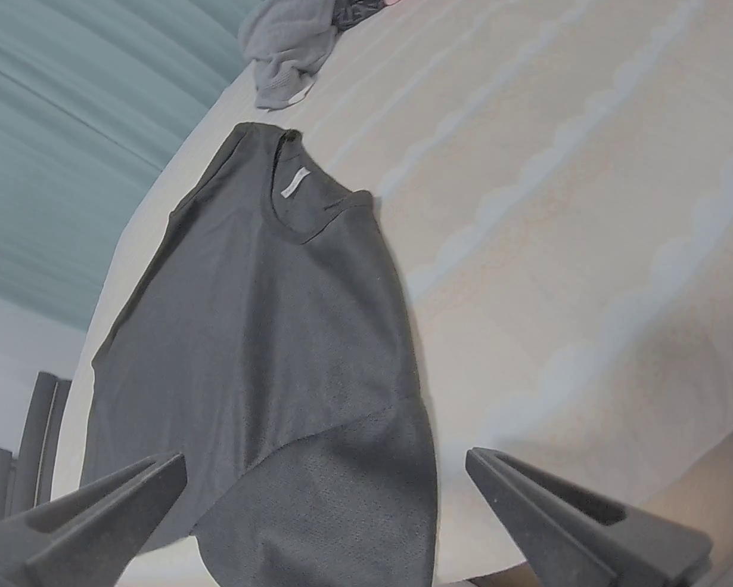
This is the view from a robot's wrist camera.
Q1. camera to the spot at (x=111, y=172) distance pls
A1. 126.4 centimeters

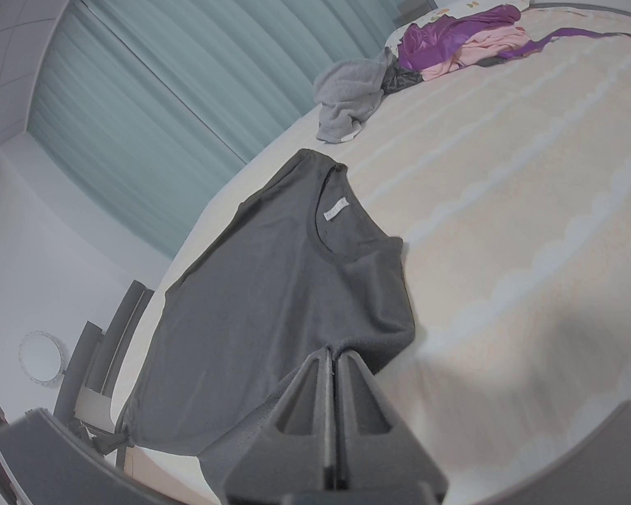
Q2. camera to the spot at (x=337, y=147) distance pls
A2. 36.9 centimeters

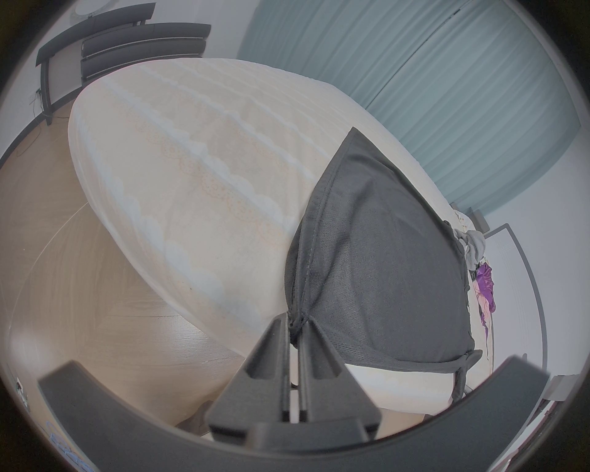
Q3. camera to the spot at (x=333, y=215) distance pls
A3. 15.6 centimeters

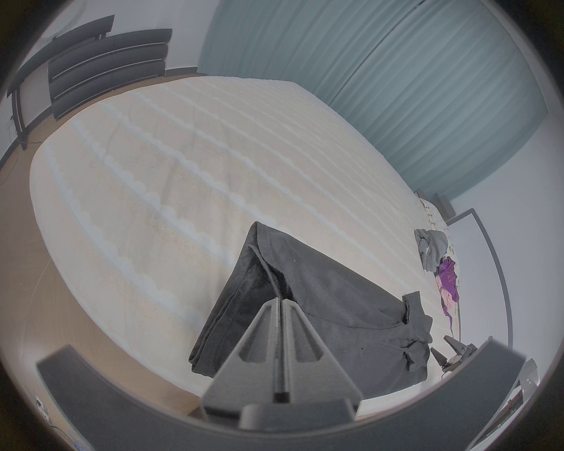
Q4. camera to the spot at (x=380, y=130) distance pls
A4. 110.9 centimeters

